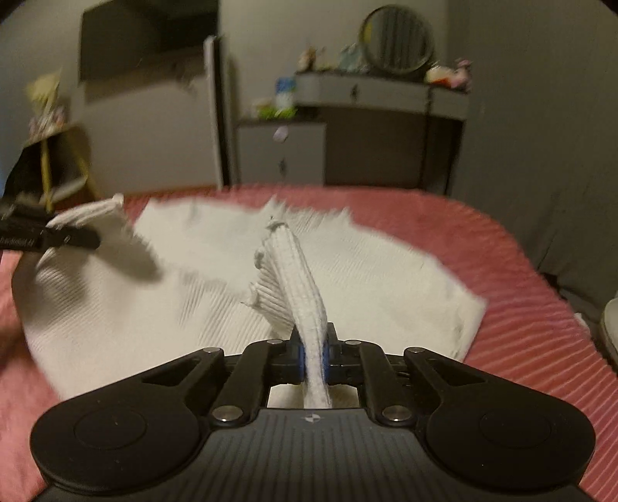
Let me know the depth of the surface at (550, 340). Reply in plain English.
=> 204 mm, roughly.
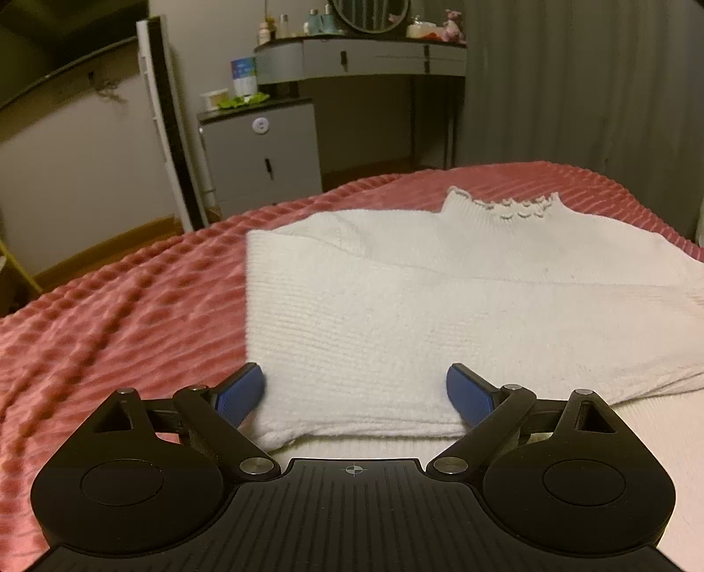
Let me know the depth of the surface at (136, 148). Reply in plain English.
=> 1123 mm, roughly.
